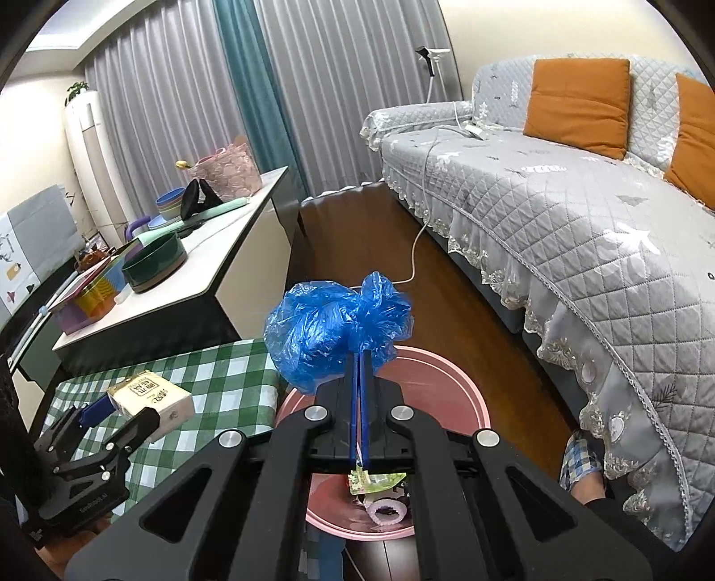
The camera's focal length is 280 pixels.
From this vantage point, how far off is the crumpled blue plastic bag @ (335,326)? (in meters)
0.122m or so.

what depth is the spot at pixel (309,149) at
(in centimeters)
I'd estimate 190.9cm.

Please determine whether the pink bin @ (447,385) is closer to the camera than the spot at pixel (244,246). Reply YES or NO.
YES

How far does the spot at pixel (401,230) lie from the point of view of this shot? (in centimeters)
128.0cm, roughly.

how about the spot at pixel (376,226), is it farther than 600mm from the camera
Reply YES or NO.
YES

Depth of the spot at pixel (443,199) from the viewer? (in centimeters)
Close to 75.9cm.

